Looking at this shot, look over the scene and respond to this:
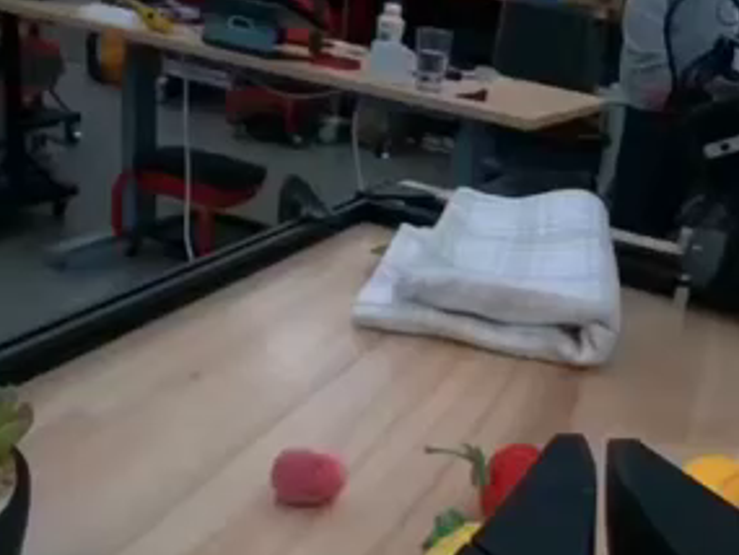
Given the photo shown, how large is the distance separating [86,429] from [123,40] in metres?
2.393

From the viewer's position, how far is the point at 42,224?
343.4cm

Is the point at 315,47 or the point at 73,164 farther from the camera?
the point at 73,164

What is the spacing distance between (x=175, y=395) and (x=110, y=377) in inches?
1.64

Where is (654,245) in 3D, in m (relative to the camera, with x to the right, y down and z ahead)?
(0.297, -0.035, 0.845)

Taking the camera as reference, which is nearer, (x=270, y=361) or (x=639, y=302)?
(x=270, y=361)

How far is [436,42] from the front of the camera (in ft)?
8.244

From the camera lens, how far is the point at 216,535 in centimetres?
37.6

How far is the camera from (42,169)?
3.498m

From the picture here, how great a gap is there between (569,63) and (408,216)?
2682mm

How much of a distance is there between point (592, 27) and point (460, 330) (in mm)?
3066

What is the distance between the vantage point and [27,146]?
3.424 meters

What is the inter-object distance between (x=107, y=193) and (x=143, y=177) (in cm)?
66.1

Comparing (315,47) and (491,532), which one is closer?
(491,532)

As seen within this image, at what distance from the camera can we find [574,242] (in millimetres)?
693

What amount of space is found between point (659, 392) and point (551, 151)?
2.472 m

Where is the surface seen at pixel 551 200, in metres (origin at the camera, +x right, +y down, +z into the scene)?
(0.168, -0.070, 0.765)

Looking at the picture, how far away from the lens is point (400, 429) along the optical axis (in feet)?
1.546

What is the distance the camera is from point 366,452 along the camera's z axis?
17.53 inches

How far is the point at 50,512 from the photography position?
386 mm

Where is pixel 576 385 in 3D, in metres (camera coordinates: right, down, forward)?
(0.139, 0.072, 0.545)

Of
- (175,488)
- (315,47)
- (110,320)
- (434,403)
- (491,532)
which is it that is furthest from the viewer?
(315,47)

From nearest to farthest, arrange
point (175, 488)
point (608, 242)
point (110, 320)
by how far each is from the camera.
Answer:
point (175, 488), point (110, 320), point (608, 242)
